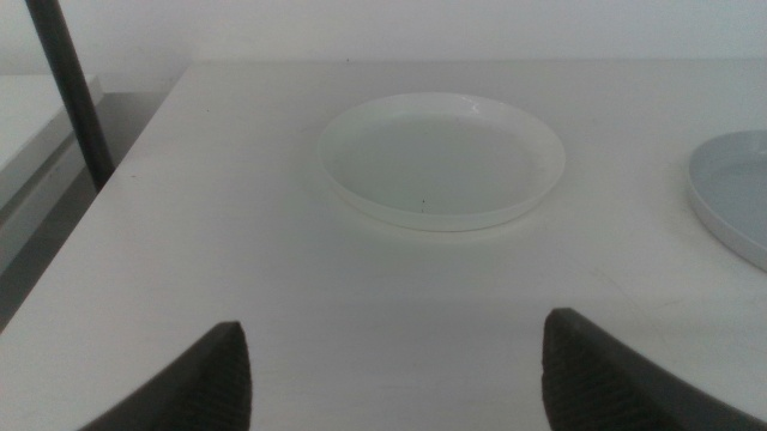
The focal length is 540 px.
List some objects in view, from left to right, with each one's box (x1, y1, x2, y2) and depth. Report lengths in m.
black metal pole: [26, 0, 115, 190], 0.355 m
white round tray: [318, 93, 564, 231], 0.420 m
gray round tray: [688, 130, 767, 271], 0.402 m

